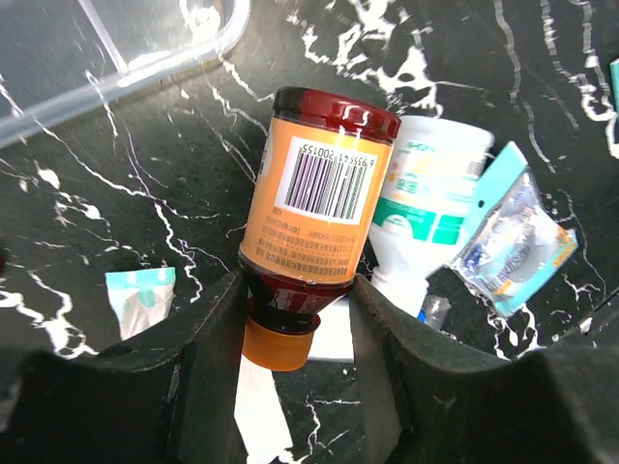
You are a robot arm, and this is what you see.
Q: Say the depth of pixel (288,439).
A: Looks like 0.240 meters.
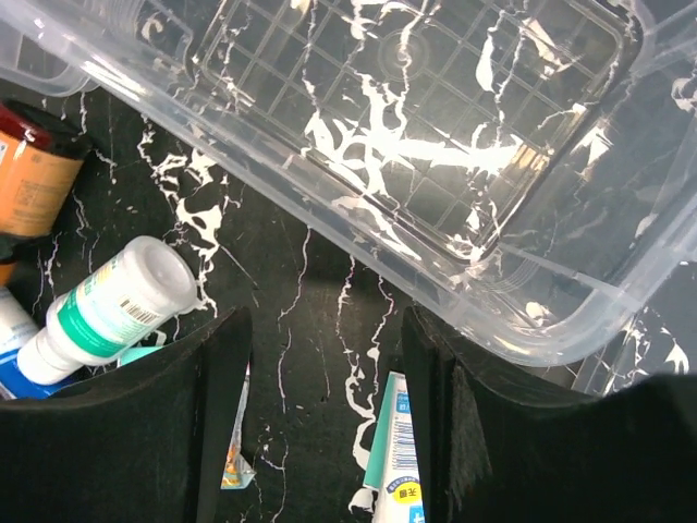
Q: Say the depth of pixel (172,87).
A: Looks like 0.234 meters.
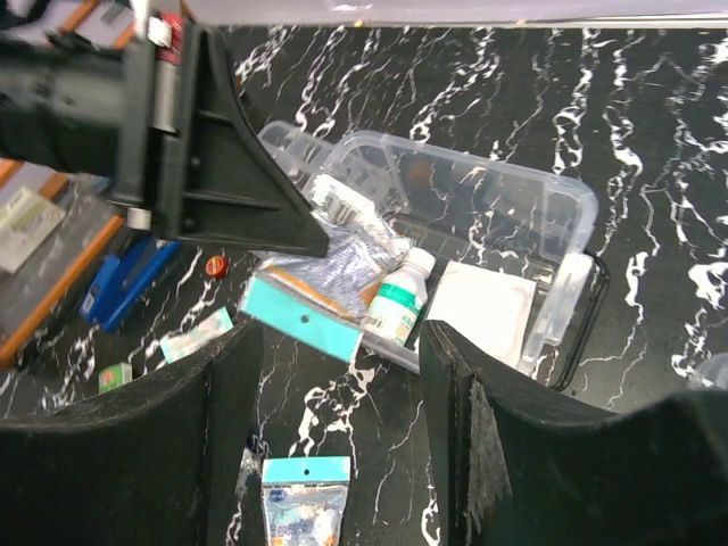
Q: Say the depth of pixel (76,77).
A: Looks like 0.195 meters.
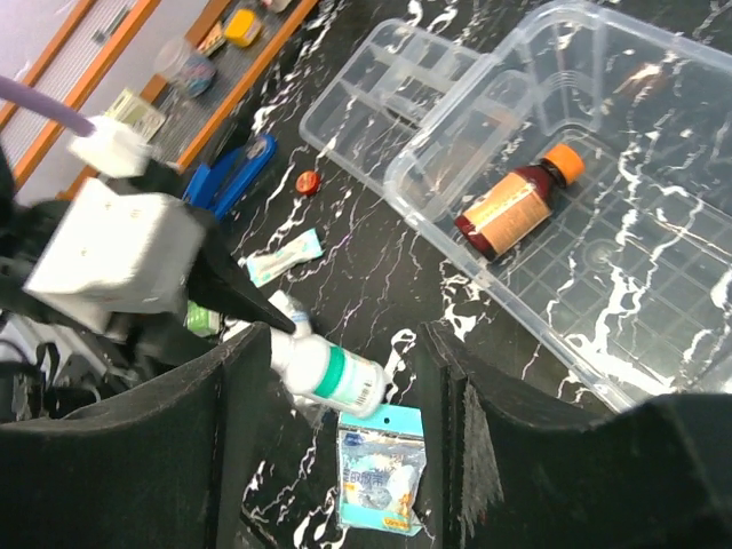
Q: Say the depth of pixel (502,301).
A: Looks like 0.234 meters.
